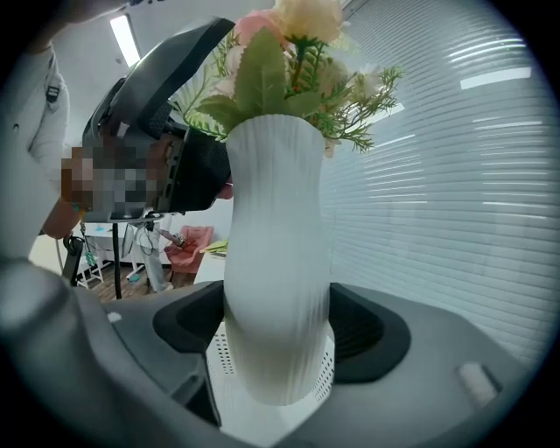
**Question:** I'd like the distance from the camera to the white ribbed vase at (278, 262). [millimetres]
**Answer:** I'd say 64mm.

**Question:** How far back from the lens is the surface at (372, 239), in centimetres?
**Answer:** That's 39.6cm.

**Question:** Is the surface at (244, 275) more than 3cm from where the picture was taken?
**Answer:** yes

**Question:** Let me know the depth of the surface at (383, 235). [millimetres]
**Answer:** About 359mm.

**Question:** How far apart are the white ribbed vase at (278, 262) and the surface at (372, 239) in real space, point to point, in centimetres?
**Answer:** Straight line: 46.3cm.

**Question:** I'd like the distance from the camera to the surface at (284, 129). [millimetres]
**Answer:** About 66mm from the camera.

